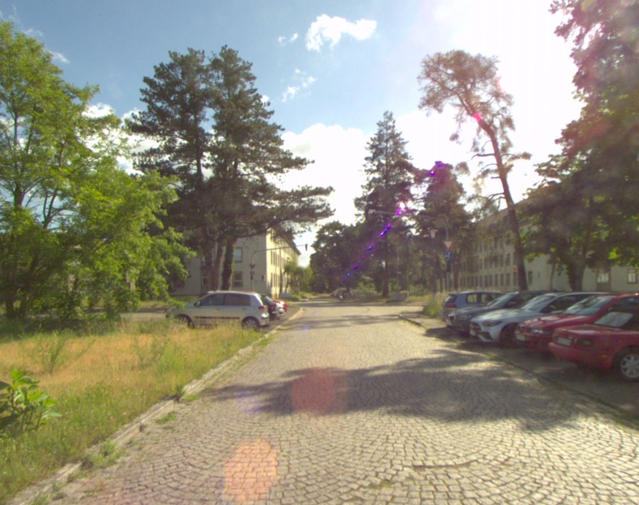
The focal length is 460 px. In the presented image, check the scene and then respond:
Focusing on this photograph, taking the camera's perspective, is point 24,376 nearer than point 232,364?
Yes

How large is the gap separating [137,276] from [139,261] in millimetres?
2367

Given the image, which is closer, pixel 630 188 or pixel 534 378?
pixel 534 378

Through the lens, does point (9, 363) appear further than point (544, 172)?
No

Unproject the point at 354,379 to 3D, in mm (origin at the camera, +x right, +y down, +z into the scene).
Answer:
(631, 2304, 8051)

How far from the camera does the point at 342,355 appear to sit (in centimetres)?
1123

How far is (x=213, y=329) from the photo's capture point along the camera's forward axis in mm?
13648

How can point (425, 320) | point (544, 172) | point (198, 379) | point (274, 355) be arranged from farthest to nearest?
point (544, 172)
point (425, 320)
point (274, 355)
point (198, 379)

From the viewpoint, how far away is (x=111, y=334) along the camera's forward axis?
14363mm

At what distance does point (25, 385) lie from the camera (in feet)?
26.0

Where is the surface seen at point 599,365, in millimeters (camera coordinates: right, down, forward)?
(4534, 1828, 7096)

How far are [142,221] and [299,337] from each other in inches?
253

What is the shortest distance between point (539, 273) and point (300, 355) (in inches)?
2555

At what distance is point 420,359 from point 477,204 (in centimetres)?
2914

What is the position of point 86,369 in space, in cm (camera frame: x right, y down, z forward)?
(-492, 250, 965)

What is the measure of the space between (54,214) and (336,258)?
57109mm

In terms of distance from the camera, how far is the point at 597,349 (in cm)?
727

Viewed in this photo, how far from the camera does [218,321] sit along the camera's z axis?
1650cm

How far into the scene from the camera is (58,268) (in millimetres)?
16000

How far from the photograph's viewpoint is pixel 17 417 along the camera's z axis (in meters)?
4.13

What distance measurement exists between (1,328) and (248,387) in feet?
33.6

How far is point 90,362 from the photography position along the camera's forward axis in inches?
399

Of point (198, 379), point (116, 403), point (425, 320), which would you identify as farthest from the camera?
point (425, 320)
